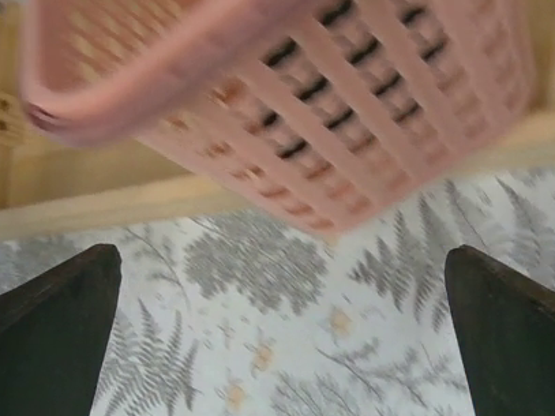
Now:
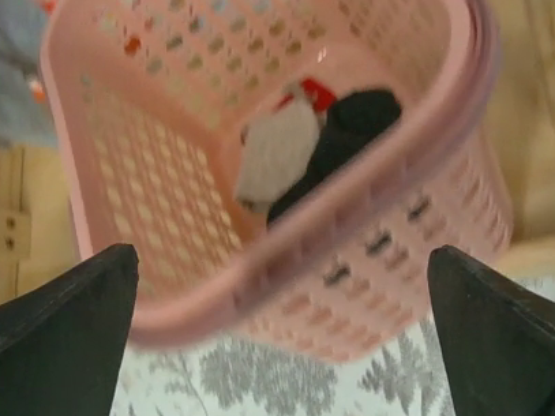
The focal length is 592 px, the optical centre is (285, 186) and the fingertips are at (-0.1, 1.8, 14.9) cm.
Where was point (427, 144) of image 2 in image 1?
out of view
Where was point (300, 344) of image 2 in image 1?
[273, 195]
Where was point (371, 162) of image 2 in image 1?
out of view
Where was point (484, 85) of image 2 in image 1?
out of view
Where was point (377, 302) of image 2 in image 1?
[363, 146]
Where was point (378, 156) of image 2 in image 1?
out of view
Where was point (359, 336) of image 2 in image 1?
[343, 193]
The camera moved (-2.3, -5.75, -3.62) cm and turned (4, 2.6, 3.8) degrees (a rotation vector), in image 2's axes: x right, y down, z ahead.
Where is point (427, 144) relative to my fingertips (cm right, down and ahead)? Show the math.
In image 1: out of view, so can't triangulate
Depth by eye ≈ 19.2 cm
Right of the camera = (x − centre x) × depth / focal length = (427 − 285) × 19.2 / 592 = 4.6 cm
Down from the camera = (y − centre y) × depth / focal length = (144 − 186) × 19.2 / 592 = -1.4 cm
From the fingertips = (right, down, depth) − fingertips = (4.6, -1.4, 19.2) − (-0.1, 1.8, 14.9) = (4.7, -3.2, 4.3) cm
Between the fingers? no
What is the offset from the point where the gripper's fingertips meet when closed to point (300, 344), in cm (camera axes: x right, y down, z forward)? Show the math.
In image 1: (273, 195)
Lens distortion: small
Corrected for the turn = (273, 195) rotated by (-4, -2.6, -3.8) degrees = (248, 238)
Disparity in y = 238 − 344 = -106 px
Pixels from centre = 238 − 186 = 52 px
Depth = (focal length × move down − pixels from centre × move ahead) / disparity = (592 × (-5.75) − 52 × (-3.62)) / (-106) = (-3404 − (-188.24)) / (-106) = -3215.76 / (-106) = 30.3 cm
Right of the camera = (x − centre x) × depth / focal length = (300 − 285) × 30.3 / 592 = 0.8 cm
Down from the camera = (y − centre y) × depth / focal length = (344 − 186) × 30.3 / 592 = 8.1 cm
From the fingertips = (right, down, depth) − fingertips = (0.8, 8.1, 30.3) − (-0.1, 1.8, 14.9) = (0.9, 6.3, 15.4) cm
Between the fingers? no
